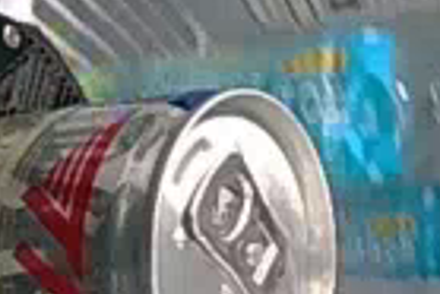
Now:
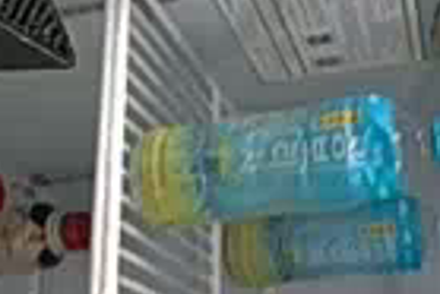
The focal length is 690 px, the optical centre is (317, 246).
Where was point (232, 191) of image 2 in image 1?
hidden
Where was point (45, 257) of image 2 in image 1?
out of view
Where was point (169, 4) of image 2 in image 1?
out of view
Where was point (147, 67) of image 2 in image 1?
out of view
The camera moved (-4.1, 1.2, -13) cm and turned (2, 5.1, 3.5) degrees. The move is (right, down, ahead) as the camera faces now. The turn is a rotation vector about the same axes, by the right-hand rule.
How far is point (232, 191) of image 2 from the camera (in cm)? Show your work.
Same point in image 1: hidden, so can't triangulate
Estimated depth: about 41.5 cm
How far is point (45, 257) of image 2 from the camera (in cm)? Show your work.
Same point in image 1: out of view, so can't triangulate
Estimated depth: about 64.5 cm
